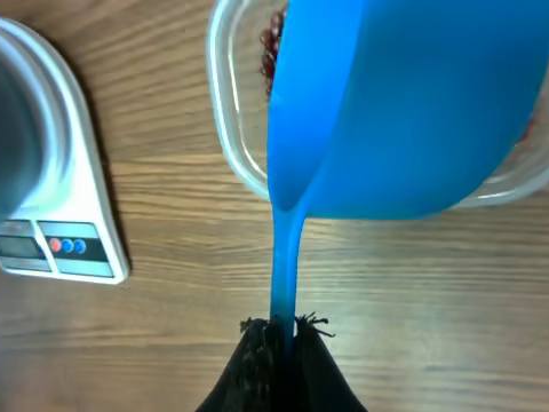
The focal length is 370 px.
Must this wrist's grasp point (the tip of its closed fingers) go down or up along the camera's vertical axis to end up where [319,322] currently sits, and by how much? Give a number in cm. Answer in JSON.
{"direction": "down", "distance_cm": 5.6}

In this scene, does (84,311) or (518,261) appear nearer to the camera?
(518,261)

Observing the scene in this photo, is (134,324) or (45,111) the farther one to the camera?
(134,324)

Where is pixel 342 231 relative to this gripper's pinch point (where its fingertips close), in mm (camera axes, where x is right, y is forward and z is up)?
(44, 165, 16)

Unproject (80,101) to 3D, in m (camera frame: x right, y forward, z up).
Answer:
(-0.146, 0.286, 0.079)

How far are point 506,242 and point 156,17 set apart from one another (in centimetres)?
27.6

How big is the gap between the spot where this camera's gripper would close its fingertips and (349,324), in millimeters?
202

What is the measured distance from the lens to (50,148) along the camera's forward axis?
0.913 feet

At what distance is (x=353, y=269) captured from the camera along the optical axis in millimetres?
266

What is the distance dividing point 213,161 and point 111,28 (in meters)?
0.122

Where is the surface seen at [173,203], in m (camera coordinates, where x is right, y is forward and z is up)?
(-0.081, 0.303, 0.002)

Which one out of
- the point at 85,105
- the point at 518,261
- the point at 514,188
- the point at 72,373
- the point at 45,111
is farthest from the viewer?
the point at 72,373

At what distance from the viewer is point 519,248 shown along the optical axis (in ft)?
0.732

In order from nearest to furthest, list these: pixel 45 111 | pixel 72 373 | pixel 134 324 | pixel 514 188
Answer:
pixel 514 188, pixel 45 111, pixel 134 324, pixel 72 373

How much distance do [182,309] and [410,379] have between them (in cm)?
19.8

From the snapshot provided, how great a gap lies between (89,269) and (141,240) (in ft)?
0.186

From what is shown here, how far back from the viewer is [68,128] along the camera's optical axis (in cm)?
28.4

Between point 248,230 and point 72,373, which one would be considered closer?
point 248,230

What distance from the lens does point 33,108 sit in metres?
0.266

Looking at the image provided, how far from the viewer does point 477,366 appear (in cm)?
25.6

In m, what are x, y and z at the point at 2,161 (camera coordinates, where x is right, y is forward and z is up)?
(-0.170, 0.239, 0.028)

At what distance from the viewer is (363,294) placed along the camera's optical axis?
0.885 feet

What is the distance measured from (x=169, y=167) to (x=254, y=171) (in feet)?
0.412

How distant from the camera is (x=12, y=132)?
24.4 centimetres

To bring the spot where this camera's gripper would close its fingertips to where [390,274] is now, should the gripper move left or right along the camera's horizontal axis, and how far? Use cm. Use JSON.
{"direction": "right", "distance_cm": 7.8}

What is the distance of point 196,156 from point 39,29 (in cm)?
16.1

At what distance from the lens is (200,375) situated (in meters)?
0.353
